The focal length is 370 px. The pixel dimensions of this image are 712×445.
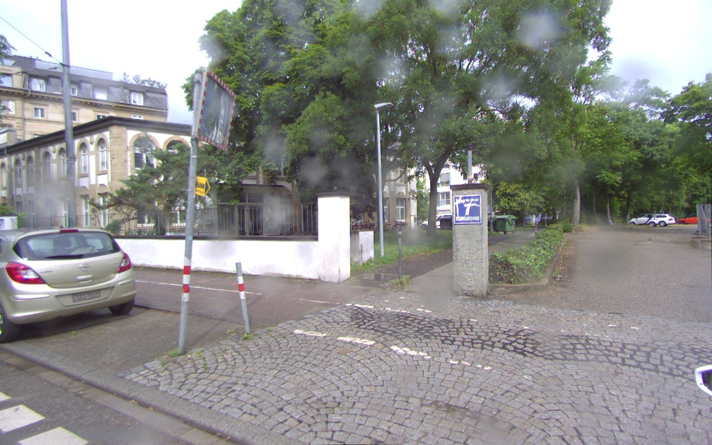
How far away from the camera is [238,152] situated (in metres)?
20.7

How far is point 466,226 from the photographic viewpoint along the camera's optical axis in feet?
21.6

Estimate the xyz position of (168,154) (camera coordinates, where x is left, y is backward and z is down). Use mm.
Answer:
(10125, -19476, -3631)

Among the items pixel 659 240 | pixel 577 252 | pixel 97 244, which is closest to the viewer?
pixel 97 244

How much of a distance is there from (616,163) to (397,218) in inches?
755

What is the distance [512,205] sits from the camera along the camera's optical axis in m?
45.0

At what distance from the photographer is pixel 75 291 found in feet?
17.4

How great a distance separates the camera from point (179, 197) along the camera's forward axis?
751 inches

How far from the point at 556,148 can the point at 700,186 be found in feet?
215

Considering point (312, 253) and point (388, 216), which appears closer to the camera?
point (312, 253)

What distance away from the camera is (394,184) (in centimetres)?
3567

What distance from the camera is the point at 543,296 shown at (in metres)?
6.05

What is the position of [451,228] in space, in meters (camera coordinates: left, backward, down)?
(-1.71, -6.72, 0.05)

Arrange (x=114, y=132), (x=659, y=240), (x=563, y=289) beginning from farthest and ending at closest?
(x=114, y=132) → (x=659, y=240) → (x=563, y=289)

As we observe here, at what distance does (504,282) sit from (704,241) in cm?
1714

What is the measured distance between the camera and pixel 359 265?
9531 mm

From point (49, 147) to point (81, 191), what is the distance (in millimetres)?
5325

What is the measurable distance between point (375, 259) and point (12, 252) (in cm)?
774

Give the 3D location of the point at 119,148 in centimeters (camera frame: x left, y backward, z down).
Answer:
(1534, -2345, -471)

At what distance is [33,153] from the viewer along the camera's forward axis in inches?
1137

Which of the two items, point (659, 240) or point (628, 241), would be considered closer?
point (628, 241)

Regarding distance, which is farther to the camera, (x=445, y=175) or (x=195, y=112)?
(x=445, y=175)

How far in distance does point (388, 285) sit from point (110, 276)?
4.69 meters
